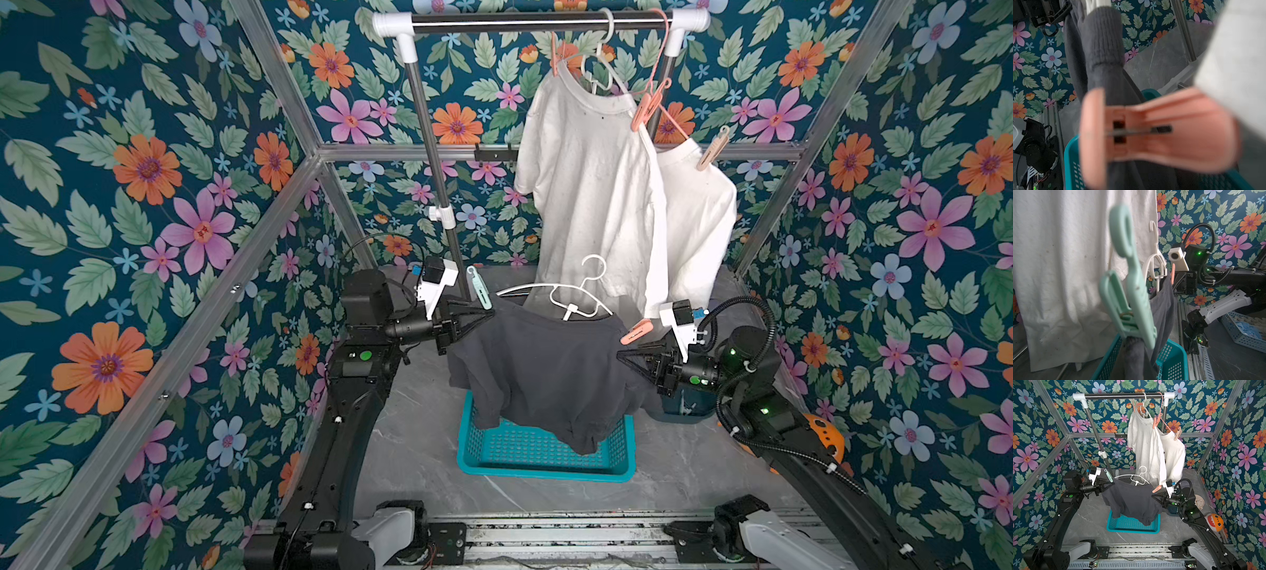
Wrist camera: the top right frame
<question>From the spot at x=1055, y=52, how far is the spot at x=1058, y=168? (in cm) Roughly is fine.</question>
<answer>approx. 43cm</answer>
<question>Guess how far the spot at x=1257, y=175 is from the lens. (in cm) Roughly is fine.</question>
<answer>approx. 34cm</answer>
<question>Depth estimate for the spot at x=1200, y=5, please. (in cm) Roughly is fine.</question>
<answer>approx. 76cm</answer>
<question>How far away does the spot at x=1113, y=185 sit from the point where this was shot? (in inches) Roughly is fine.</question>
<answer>approx. 3in</answer>
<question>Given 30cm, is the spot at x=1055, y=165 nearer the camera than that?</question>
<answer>no</answer>
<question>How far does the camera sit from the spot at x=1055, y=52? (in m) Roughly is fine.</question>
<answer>approx. 0.70m</answer>
